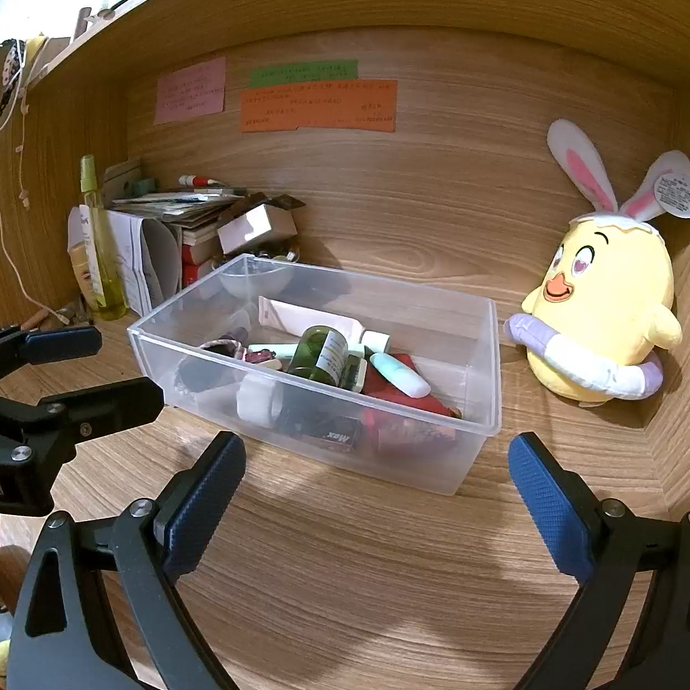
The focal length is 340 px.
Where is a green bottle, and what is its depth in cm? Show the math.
Position in the image: (320, 355)
Endpoints: (296, 347), (346, 360)
Apparent size = sqrt((346 - 296)^2 + (360 - 347)^2) = 52 px
True size ≈ 4.0 cm
Distance = focal length * true size / apparent size = 340 * 4.0 / 52 = 26.2 cm
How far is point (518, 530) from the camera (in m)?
0.184
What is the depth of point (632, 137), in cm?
23.9
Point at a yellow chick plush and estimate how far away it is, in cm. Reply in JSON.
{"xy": [600, 313], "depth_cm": 22.2}
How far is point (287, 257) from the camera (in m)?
0.381
